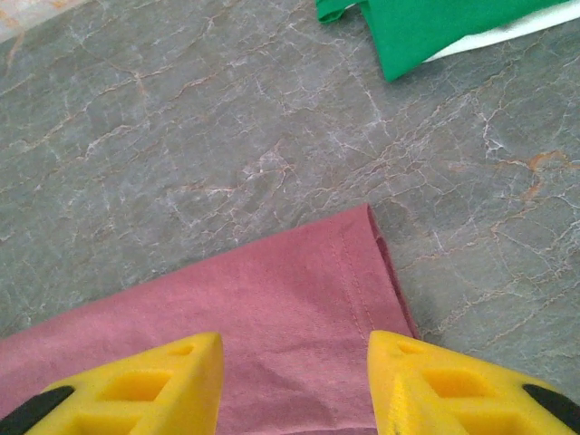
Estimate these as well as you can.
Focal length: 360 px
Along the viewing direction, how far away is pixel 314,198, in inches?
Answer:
The camera is 7.8 inches from pixel 314,198.
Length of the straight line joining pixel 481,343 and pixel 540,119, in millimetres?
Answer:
Best guess: 114 millimetres.
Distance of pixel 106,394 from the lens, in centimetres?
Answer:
Depth: 6.4 centimetres.
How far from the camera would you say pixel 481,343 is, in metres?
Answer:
That's 0.157 metres.
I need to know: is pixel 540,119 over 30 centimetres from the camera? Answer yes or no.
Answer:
no
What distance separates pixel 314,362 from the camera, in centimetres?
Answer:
Maybe 17.4 centimetres.
